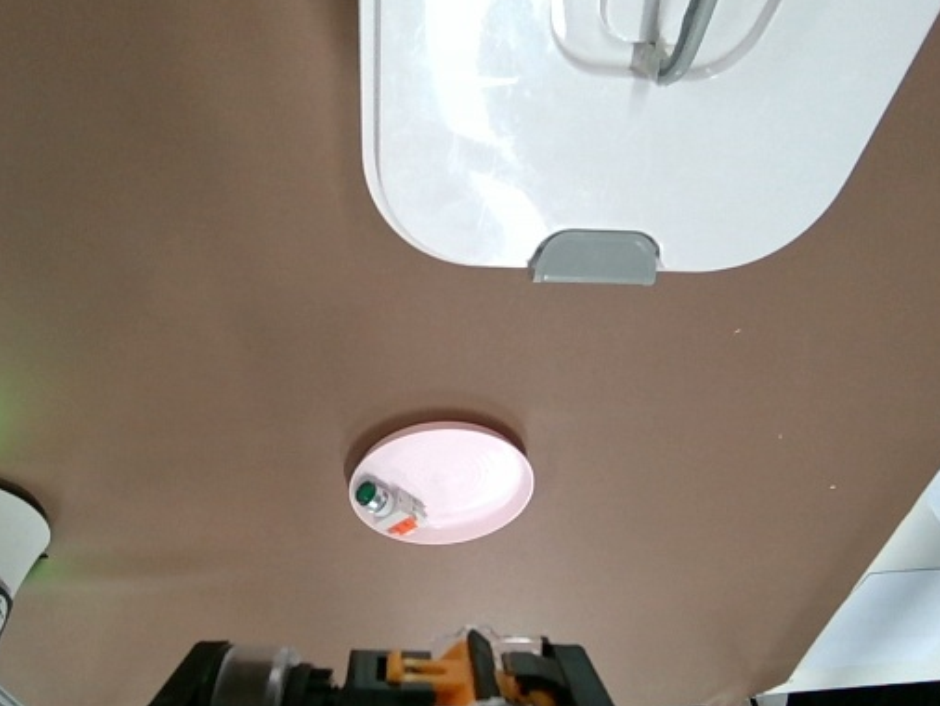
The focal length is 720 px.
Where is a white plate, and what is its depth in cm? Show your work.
Pixel: (463, 470)
Edges: (350, 483), (532, 483)
Apparent size = 532 - 350 = 182 px
True size ≈ 18.1 cm
Distance from the camera = focal length * true size / apparent size = 720 * 18.1 / 182 = 71.6 cm
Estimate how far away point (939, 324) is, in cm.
62.5
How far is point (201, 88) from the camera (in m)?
0.437
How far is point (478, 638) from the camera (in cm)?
14.4
